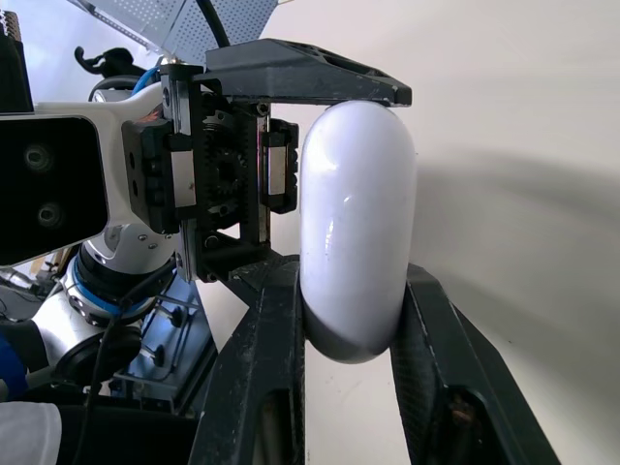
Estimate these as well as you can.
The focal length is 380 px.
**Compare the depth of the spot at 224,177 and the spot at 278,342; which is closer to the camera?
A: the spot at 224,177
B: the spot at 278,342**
B: the spot at 278,342

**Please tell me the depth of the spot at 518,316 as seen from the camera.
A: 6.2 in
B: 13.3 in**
A: 6.2 in

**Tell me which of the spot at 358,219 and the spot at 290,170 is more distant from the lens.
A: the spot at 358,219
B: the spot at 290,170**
B: the spot at 290,170

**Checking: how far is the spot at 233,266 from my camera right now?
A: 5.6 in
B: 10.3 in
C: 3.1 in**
A: 5.6 in

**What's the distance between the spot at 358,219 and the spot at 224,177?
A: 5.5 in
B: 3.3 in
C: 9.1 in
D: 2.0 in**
B: 3.3 in

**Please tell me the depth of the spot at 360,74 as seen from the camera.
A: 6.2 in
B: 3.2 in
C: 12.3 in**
B: 3.2 in

